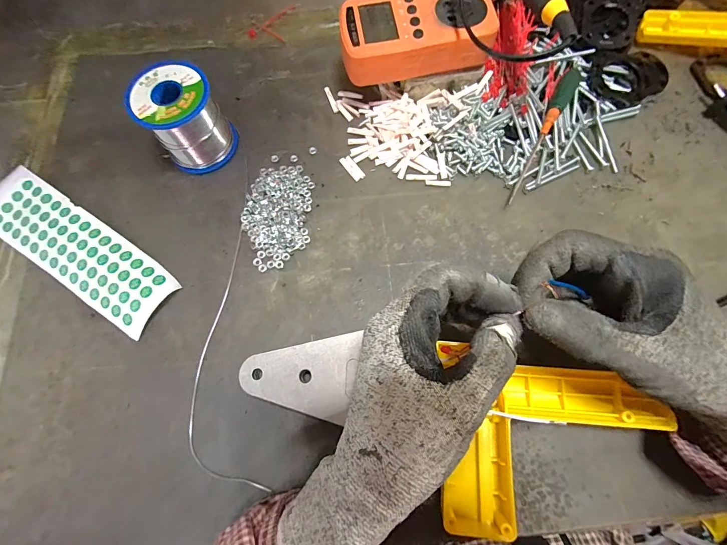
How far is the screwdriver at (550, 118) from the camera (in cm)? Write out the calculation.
Edge pixels: (574, 67), (509, 205)
Real span across the view ≈ 13.8 cm
Span in pixels = √((574 - 509)² + (205 - 67)²) = 153 px
Focal length ≈ 340 px
Distance = focal length · real span / span in pixels = 340 · 13.8 / 153 = 30.7 cm
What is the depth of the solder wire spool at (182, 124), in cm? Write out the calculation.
Edge pixels: (143, 70), (228, 162)
Real span across the view ≈ 11.0 cm
Span in pixels = √((228 - 143)² + (162 - 70)²) = 125 px
Distance = focal length · real span / span in pixels = 340 · 11.0 / 125 = 29.9 cm
